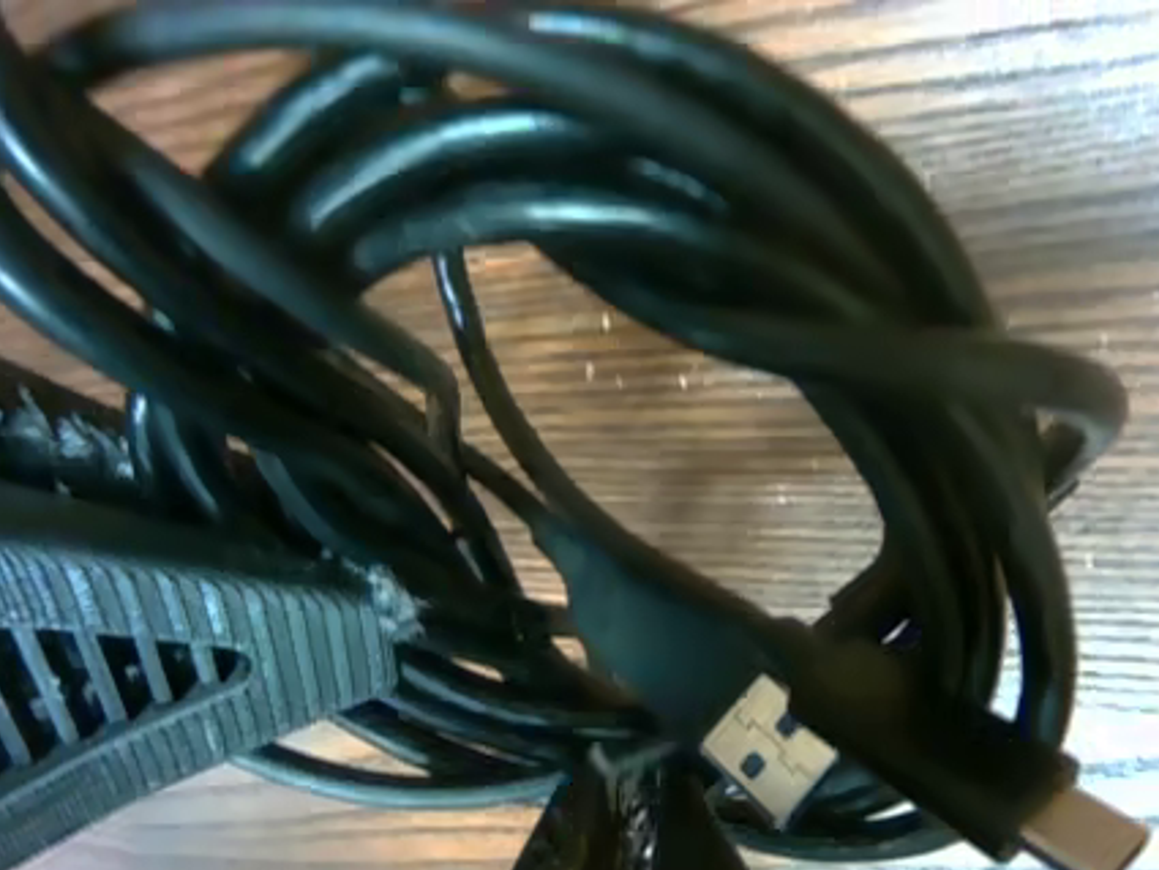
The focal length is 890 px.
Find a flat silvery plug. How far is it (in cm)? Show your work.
Pixel: (770, 743)
Edge pixels: (728, 707), (810, 786)
Size in pixels = √((810 - 728)² + (786 - 707)²) = 114 px
True size ≈ 1.2 cm
Distance from the camera = focal length × true size / size in pixels = 890 × 1.2 / 114 = 9.4 cm
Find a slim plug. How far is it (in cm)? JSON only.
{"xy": [1092, 846], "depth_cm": 6.7}
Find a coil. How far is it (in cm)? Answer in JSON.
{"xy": [606, 246], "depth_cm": 6.5}
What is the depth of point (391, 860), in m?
0.244
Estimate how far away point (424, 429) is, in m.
0.093
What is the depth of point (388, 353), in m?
0.080
